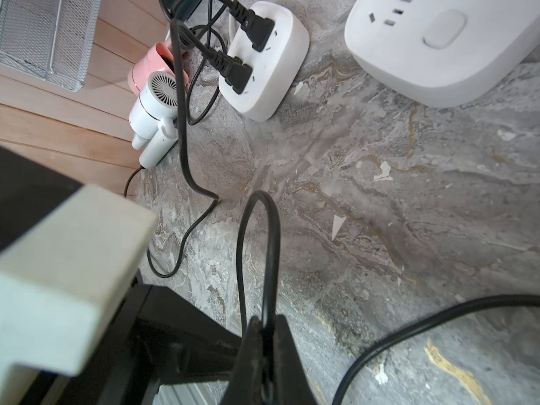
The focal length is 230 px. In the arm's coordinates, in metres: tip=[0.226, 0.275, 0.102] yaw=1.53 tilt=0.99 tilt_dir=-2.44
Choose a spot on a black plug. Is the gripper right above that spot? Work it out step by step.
Black plug: at (257, 26)
Spot straight below the gripper: (364, 298)
Gap right in the image: about -0.062 m
Gap up in the image: about 0.221 m
Image right, in the arm's axes = (cos(yaw), sin(yaw)) = (cos(1.53), sin(1.53)) = (0.041, 0.999)
Image up, in the arm's axes = (-sin(yaw), cos(yaw)) = (-0.999, 0.041)
Move = gap right * image right + gap up * image up = -0.062 * (0.041, 0.999) + 0.221 * (-0.999, 0.041) = (-0.223, -0.053) m
New position = tip + move = (0.226, 0.275) + (-0.223, -0.053) = (0.003, 0.222) m
Distance to move = sqrt((-0.223)^2 + (-0.053)^2) = 0.229 m
Lined up (within 0.02 m)? 0.229 >= 0.02, so no
